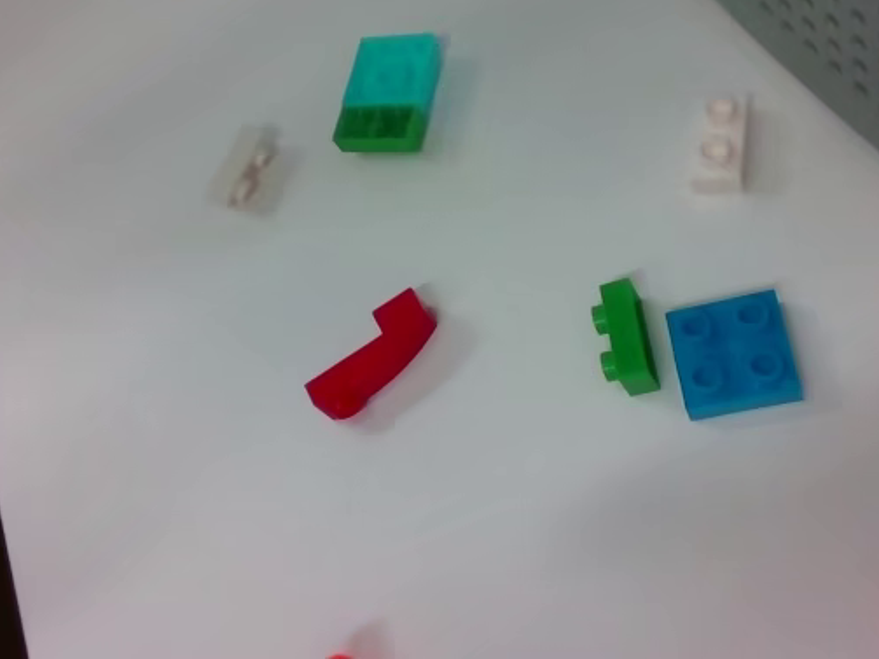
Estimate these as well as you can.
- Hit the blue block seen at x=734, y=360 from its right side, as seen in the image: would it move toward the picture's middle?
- Yes
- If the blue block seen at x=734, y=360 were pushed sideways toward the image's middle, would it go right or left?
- Left
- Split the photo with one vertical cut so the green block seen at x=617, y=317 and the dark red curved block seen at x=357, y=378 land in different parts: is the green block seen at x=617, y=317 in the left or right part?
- Right
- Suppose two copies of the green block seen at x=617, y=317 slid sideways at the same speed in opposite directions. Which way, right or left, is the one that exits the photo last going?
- Left
